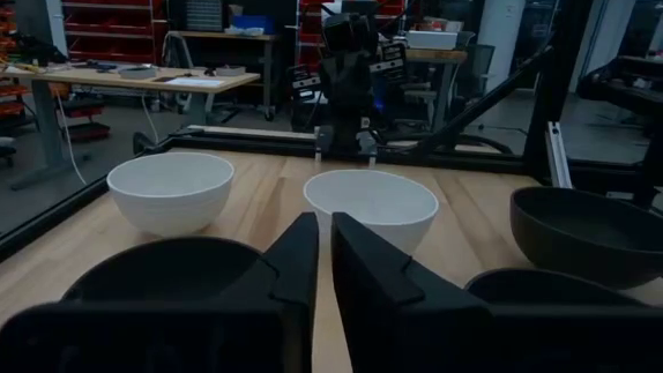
Find the left/right offset of the dark bowl at pixel [559, 233] relative to the tips of the gripper.
246 mm right.
From what the wrist cam shows, up or down to be dead-on the dark bowl at pixel [559, 233]?
Down.
remaining end effector advance to the dark bowl at pixel [559, 233]?
222 mm.
Guess how far the white bowl at pixel [176, 204] is from the lens.
396 mm.
